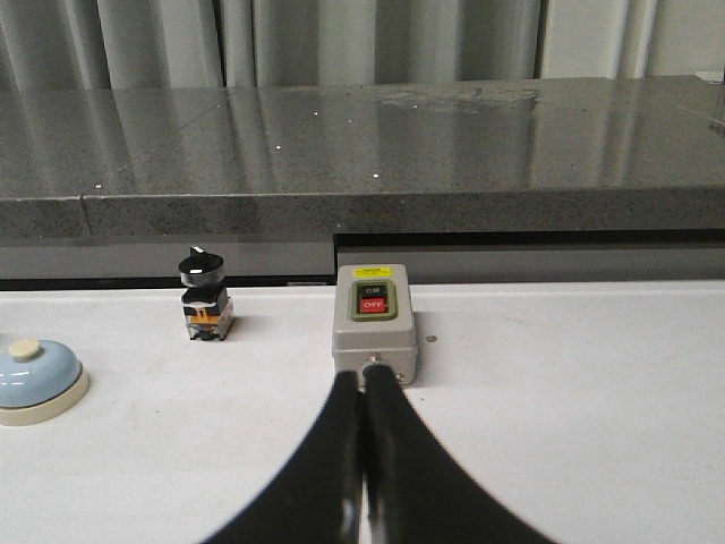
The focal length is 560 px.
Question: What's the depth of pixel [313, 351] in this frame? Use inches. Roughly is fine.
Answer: About 17 inches.

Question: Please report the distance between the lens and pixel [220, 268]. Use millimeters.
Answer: About 444 millimeters.

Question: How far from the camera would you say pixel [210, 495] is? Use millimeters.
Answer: About 320 millimeters.

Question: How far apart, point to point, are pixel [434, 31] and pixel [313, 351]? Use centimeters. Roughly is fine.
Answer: About 81 centimeters.

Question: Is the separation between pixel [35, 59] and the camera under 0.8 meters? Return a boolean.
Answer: False

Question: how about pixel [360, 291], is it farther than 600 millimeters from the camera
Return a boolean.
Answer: False

